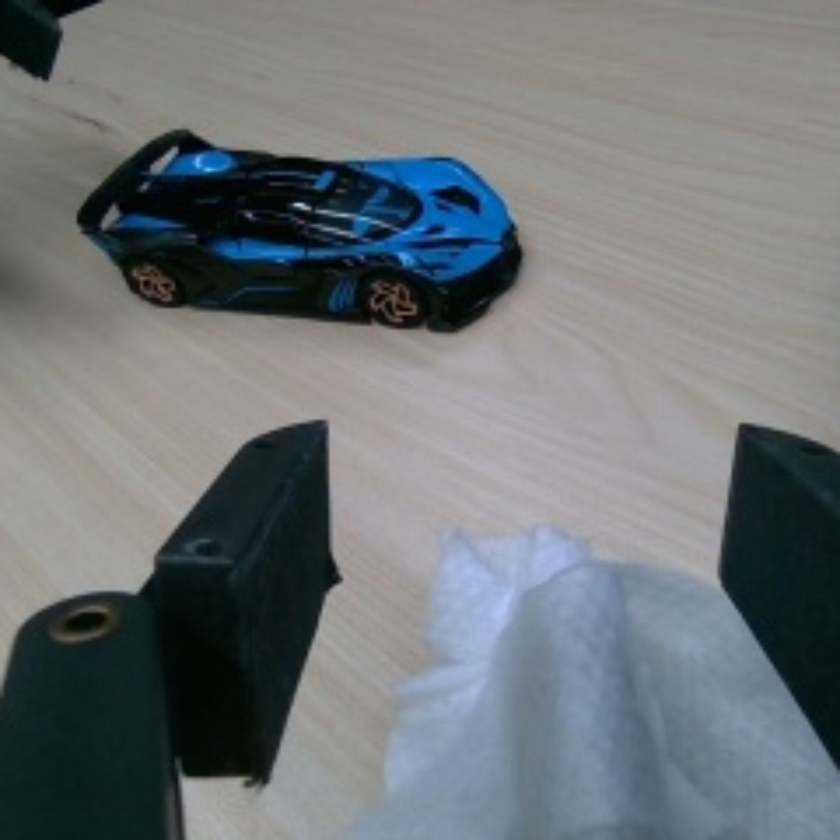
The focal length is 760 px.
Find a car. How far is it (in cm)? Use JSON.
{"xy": [246, 232], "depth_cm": 25.5}
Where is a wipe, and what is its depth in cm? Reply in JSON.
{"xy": [680, 726], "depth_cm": 14.7}
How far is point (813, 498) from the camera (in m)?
0.080
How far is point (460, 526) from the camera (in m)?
0.193
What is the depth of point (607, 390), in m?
0.220
